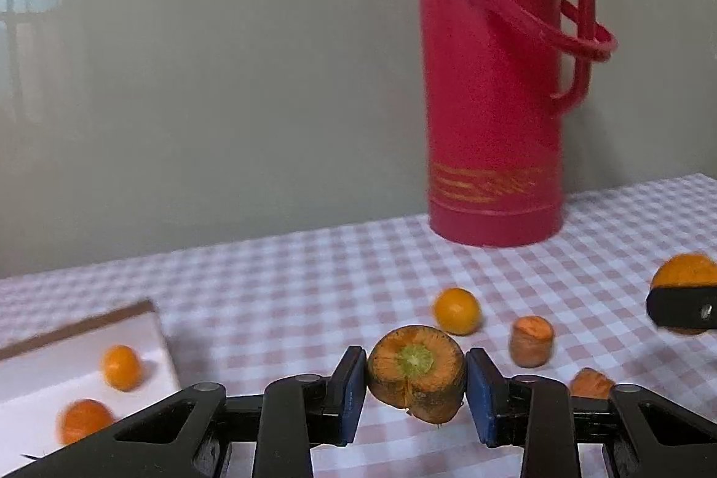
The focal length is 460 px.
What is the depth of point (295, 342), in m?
0.337
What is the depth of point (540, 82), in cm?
40.3
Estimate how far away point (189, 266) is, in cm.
46.3
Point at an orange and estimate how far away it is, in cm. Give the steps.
Location: (455, 307)
Edges: (433, 311), (480, 311)
Span in the image = 480 − 433 = 47 px
Physical span ≈ 3.4 cm
Distance from the camera = focal length × physical span ÷ span in the image = 460 × 3.4 ÷ 47 = 33.3 cm
